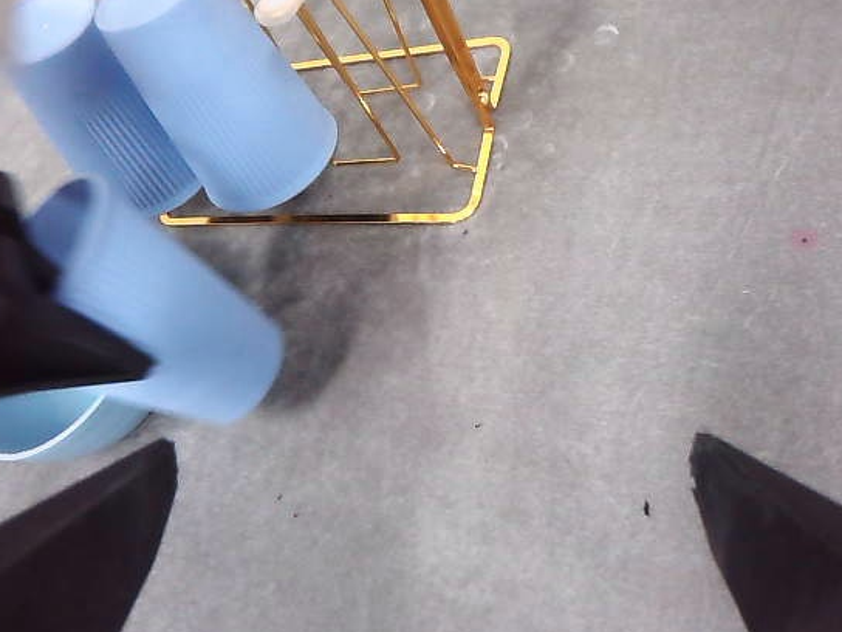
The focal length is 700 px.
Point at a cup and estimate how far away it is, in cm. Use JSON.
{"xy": [240, 115], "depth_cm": 33.5}
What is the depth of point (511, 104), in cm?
39.4
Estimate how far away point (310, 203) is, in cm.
42.2
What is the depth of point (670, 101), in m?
0.354
